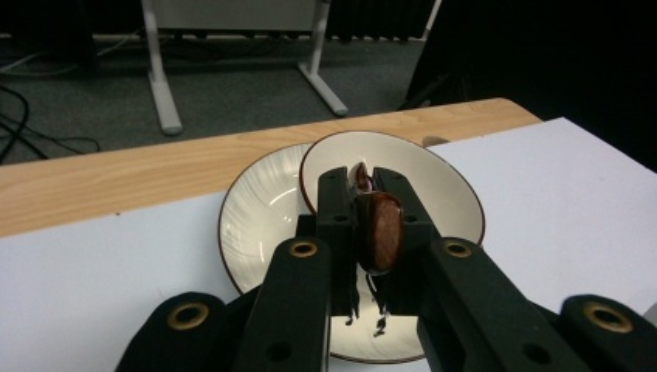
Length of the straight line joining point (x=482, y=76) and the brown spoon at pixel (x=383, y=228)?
approx. 1388mm

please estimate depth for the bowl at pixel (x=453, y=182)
approx. 223mm

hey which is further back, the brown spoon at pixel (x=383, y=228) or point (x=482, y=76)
point (x=482, y=76)

